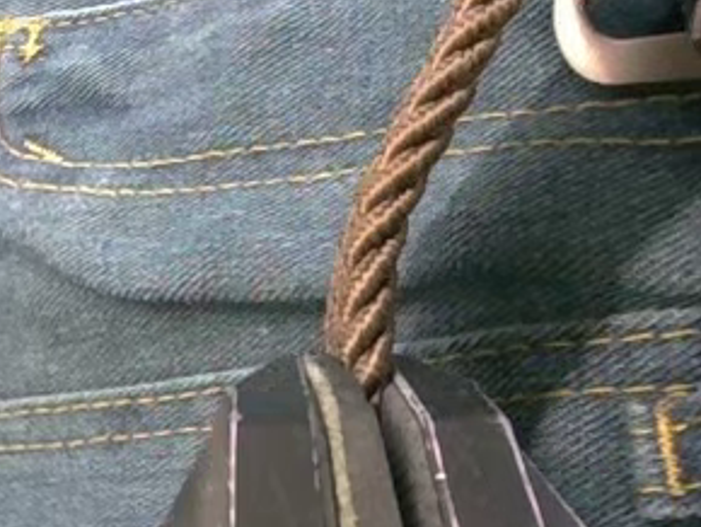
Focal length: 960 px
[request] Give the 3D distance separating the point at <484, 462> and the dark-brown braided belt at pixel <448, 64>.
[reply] 3.7cm
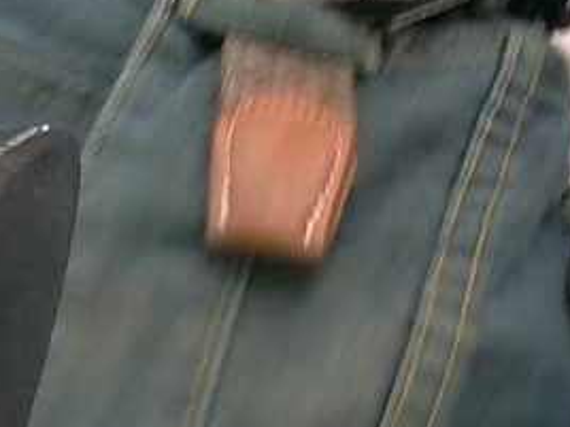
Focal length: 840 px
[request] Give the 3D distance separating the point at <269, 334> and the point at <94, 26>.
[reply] 10.7cm
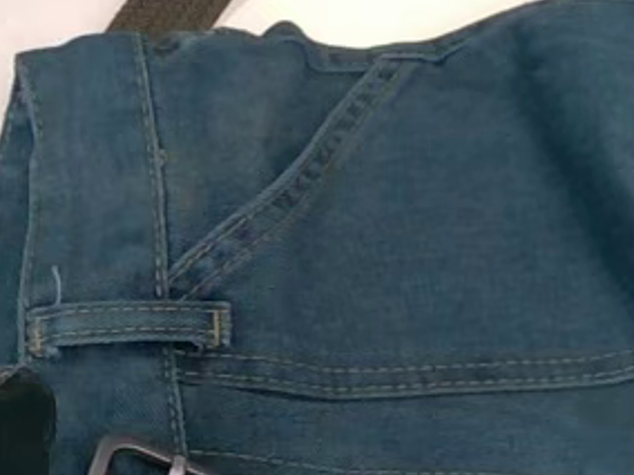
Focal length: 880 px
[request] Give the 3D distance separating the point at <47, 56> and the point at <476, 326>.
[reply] 15.4cm
